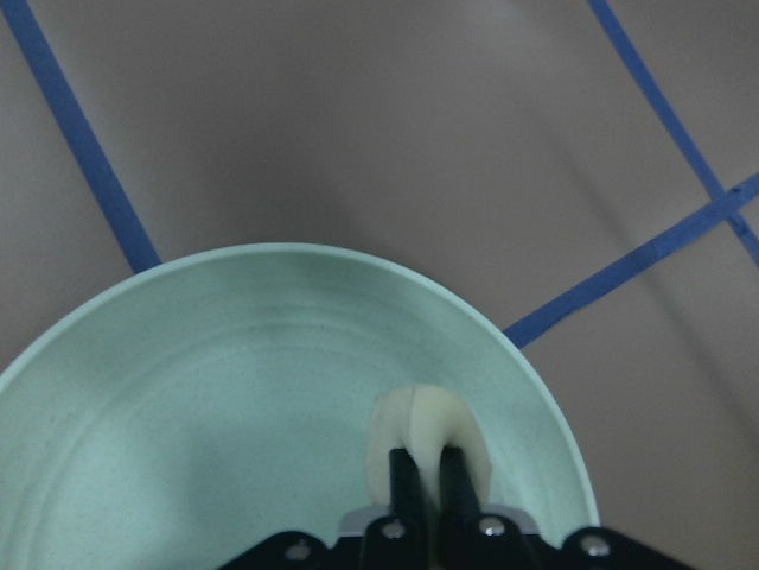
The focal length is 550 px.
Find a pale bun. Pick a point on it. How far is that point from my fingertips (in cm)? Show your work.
Where the fingertips would meet: at (425, 484), depth ≈ 16.0 cm
Pale bun: at (418, 416), depth ≈ 15.8 cm
Ahead = object depth − fingertip depth = 15.8 − 16.0 = -0.2 cm
Right of the fingertips ≈ -0.2 cm
Down from the fingertips ≈ -2.0 cm
Straight-line distance = √(ahead² + right² + down²) = √((-0.2)² + (-0.2)² + (-2.0)²) = 2.0 cm
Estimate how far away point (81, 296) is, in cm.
19.1
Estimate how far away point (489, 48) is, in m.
0.261
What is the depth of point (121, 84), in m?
0.215
